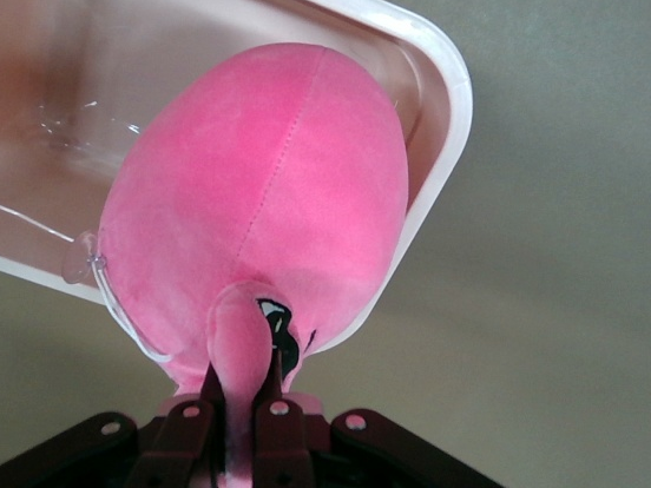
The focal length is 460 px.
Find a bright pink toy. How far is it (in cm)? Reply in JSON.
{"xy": [254, 213], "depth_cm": 17.2}
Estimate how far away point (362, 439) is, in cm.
10.3
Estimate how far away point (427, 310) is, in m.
0.477
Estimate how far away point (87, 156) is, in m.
0.408
